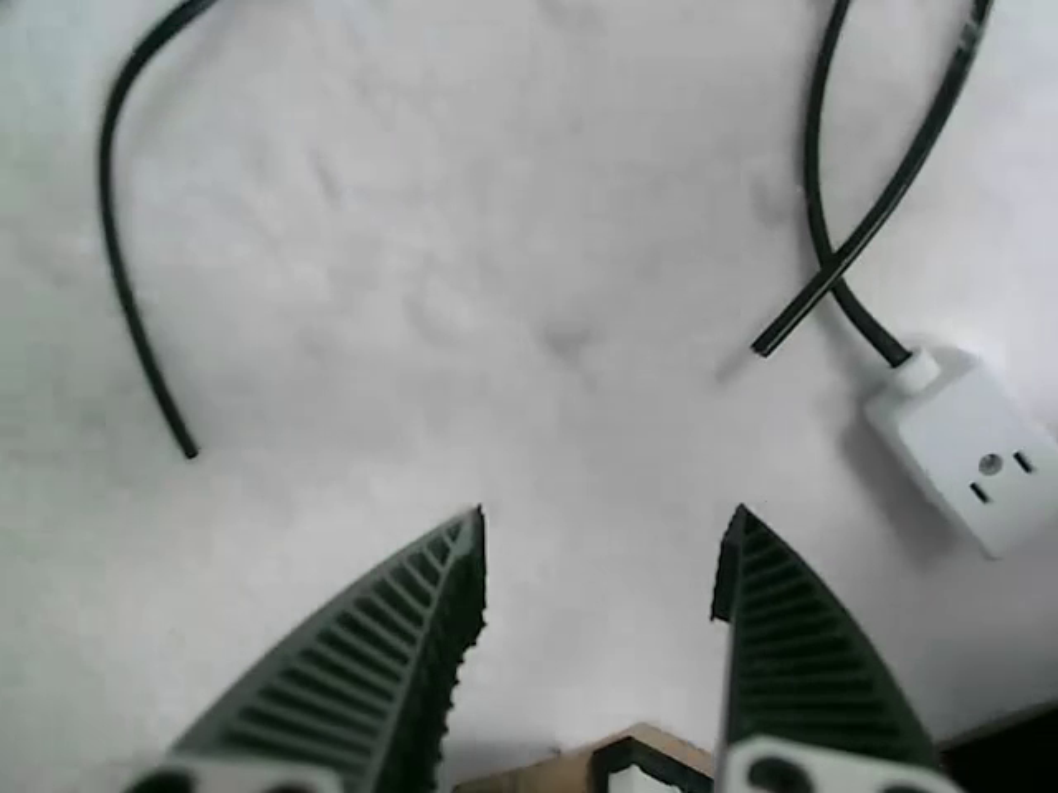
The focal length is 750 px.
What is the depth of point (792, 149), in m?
0.16
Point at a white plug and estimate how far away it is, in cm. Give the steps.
Location: (979, 455)
Edges: (927, 496), (1019, 408)
Span in pixels = sqrt((1019 - 927)^2 + (496 - 408)^2) = 127 px
Actual span: about 2.8 cm
Depth = focal length * actual span / span in pixels = 750 * 2.8 / 127 = 16.5 cm
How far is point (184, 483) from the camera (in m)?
0.20
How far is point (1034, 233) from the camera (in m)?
0.17
